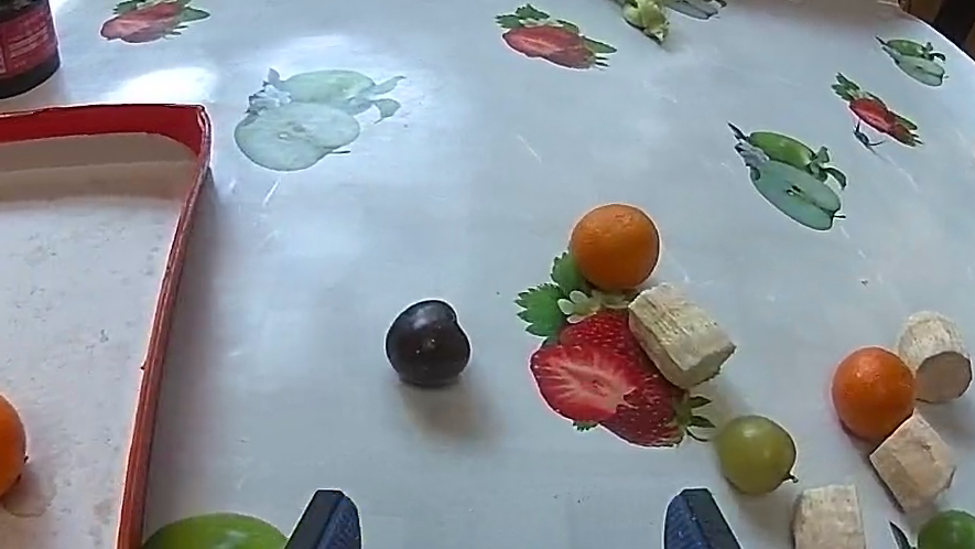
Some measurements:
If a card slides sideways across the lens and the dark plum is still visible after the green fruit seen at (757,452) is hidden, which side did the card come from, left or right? Right
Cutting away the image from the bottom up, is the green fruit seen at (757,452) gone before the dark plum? Yes
